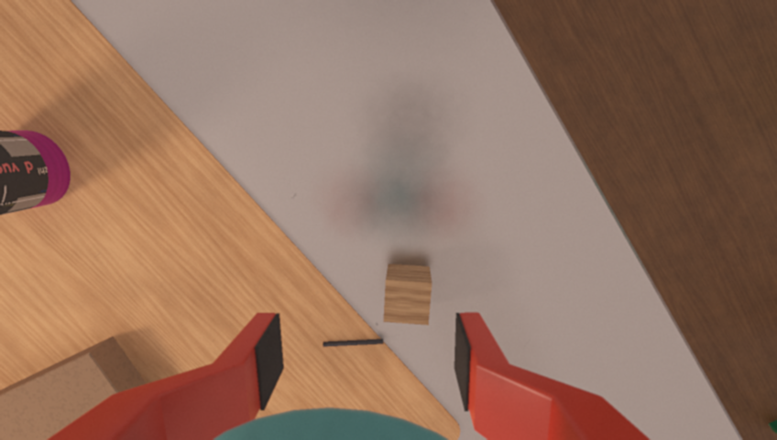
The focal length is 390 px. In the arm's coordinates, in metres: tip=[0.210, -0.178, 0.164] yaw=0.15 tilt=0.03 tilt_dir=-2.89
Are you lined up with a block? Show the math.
Block: at (408, 294)
Where the gripper would land: (385, 249)
Offset right in the picture ≈ 0.013 m
Offset up in the picture ≈ -0.018 m
Picture right, in the arm's axes = (cos(yaw), sin(yaw)) = (cos(0.15), sin(0.15)) = (0.989, 0.149)
Picture up, in the arm's axes = (-sin(yaw), cos(yaw)) = (-0.149, 0.989)
Move = offset right × picture right + offset up × picture up = 0.013 × (0.989, 0.149) + (-0.018) × (-0.149, 0.989) = (0.016, -0.016) m
Goal = tip + move = (0.210, -0.178) + (0.016, -0.016) = (0.226, -0.194) m
Distance to move = √(0.016² + (-0.016)²) = 0.023 m
Lined up (within 0.02 m)? 0.023 ≥ 0.02, so no
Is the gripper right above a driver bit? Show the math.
Driver bit: at (353, 342)
Where the gripper would land: (385, 249)
Offset right in the picture ≈ -0.021 m
Offset up in the picture ≈ -0.060 m
Picture right, in the arm's axes = (cos(yaw), sin(yaw)) = (cos(0.15), sin(0.15)) = (0.989, 0.149)
Picture up, in the arm's axes = (-sin(yaw), cos(yaw)) = (-0.149, 0.989)
Move = offset right × picture right + offset up × picture up = -0.021 × (0.989, 0.149) + (-0.060) × (-0.149, 0.989) = (-0.012, -0.062) m
Goal = tip + move = (0.210, -0.178) + (-0.012, -0.062) = (0.198, -0.240) m
Distance to move = √((-0.012)² + (-0.062)²) = 0.063 m
Lined up (within 0.02 m)? 0.063 ≥ 0.02, so no
